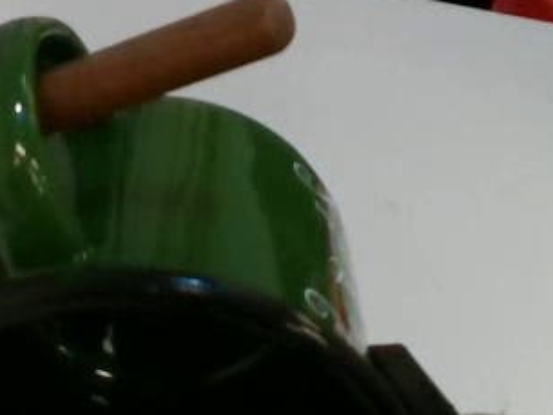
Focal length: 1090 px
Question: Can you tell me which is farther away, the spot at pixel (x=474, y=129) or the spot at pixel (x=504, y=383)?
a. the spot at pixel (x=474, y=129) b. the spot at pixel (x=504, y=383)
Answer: a. the spot at pixel (x=474, y=129)

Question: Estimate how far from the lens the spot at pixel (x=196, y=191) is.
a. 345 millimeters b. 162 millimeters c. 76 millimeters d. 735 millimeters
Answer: b. 162 millimeters

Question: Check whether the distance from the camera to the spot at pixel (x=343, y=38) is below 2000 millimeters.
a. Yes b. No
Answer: a. Yes

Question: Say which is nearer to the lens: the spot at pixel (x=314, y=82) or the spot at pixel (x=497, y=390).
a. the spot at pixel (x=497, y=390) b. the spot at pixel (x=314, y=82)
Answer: a. the spot at pixel (x=497, y=390)

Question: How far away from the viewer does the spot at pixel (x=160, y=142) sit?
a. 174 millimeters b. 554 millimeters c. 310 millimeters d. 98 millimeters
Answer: a. 174 millimeters

